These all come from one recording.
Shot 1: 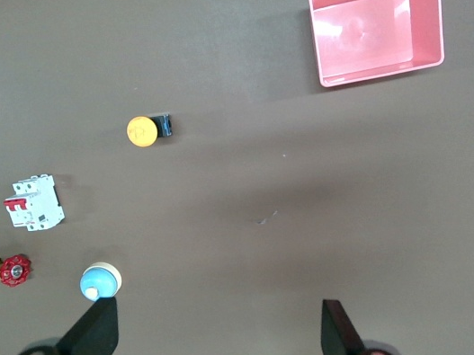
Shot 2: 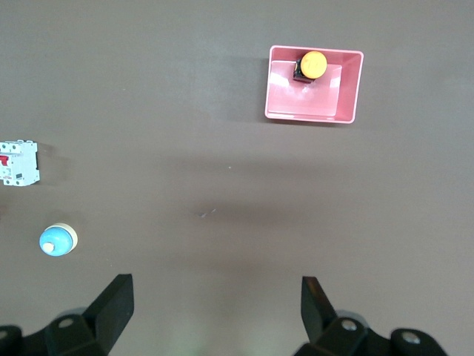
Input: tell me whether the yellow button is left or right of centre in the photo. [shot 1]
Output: left
